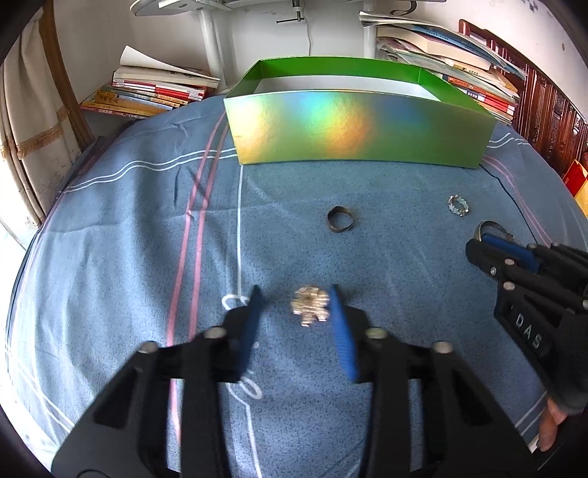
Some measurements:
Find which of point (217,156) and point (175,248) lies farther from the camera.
Point (217,156)
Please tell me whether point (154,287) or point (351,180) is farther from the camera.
Point (351,180)
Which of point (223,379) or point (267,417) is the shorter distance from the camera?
Point (223,379)
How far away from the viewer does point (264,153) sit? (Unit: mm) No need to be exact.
204 mm
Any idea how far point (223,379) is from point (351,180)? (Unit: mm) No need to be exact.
178 mm
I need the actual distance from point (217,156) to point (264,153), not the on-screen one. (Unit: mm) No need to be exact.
65 mm
